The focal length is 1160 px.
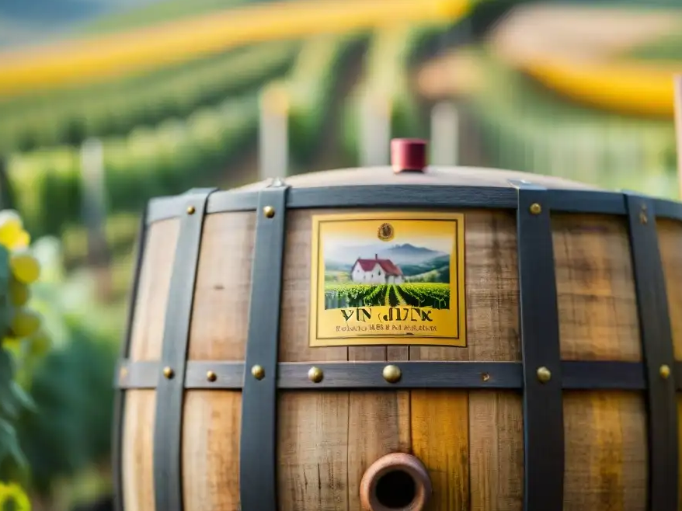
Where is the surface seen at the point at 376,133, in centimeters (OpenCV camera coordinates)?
(27, -95, 897)

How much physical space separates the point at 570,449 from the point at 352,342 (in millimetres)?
511

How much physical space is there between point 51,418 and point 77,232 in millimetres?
2861

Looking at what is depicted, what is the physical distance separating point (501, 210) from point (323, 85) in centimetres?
724

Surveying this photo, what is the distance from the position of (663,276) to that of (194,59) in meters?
8.09

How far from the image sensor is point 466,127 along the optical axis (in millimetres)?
8893

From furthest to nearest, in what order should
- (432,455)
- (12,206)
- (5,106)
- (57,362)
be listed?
1. (5,106)
2. (12,206)
3. (57,362)
4. (432,455)

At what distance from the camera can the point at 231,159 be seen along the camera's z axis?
9.10 m

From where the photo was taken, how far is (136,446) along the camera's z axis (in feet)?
9.19

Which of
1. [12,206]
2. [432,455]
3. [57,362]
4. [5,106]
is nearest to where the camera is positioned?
[432,455]

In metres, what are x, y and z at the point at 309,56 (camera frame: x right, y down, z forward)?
(-0.27, -1.73, 10.06)

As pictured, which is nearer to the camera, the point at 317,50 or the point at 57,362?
the point at 57,362

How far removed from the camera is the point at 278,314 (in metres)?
2.46

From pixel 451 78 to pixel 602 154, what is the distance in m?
1.43

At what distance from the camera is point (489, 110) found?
894 centimetres

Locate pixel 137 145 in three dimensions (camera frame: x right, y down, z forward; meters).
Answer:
(-1.64, -0.88, 9.35)

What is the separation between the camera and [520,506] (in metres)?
2.39

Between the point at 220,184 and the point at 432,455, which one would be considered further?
the point at 220,184

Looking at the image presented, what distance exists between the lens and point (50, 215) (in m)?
8.47

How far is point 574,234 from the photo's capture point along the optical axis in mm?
2554

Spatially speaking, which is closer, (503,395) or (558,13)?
(503,395)

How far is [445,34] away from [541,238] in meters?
7.26

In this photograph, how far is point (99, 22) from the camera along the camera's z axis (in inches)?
387
